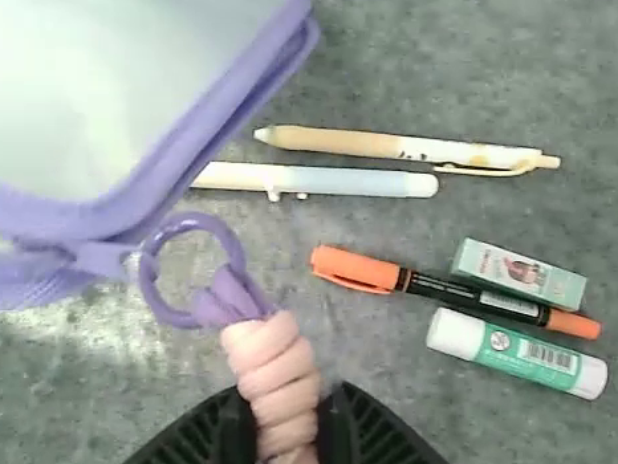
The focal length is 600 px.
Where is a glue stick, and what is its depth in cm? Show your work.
Position in the image: (516, 353)
Opposite edges: (430, 326), (605, 384)
Size in pixels = sqrt((605 - 430)**2 + (384 - 326)**2) = 184 px
Actual size ~ 8.2 cm
Depth = focal length * actual size / size in pixels = 600 * 8.2 / 184 = 26.7 cm
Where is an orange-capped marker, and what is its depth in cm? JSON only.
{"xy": [454, 290], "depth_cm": 27.6}
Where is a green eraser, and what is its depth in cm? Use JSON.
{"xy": [519, 272], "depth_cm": 27.0}
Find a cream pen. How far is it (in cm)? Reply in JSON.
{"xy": [407, 147], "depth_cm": 28.1}
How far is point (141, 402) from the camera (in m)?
0.278
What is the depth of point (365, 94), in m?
0.287
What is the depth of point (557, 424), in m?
0.287
